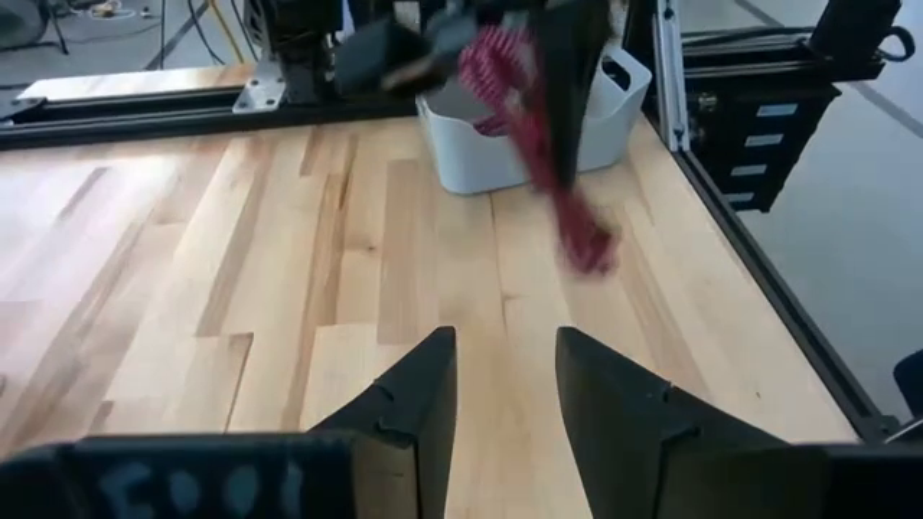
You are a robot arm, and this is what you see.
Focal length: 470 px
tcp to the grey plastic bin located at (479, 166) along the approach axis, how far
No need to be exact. Something like 306 mm.
